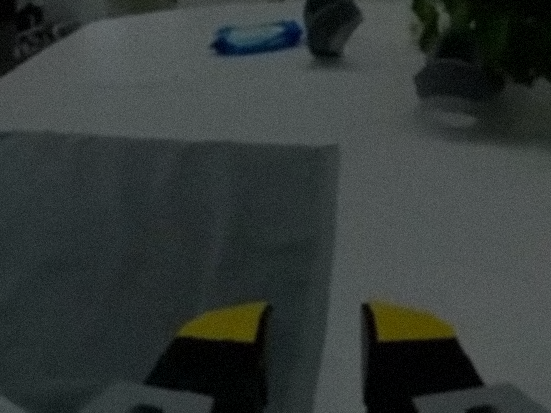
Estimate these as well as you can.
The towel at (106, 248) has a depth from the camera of 11.8 inches.
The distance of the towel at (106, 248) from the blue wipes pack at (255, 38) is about 19.6 inches.
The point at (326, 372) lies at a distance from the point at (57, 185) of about 13.8 inches.
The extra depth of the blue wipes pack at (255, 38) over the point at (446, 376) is 22.0 inches.
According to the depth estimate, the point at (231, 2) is 98.0 inches from the camera.
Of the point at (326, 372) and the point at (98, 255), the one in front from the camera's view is the point at (326, 372).
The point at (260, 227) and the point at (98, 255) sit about 5.8 inches from each other.
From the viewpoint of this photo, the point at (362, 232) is 11.4 inches away.
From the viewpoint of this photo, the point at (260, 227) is 12.1 inches away.
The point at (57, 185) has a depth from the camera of 14.6 inches.
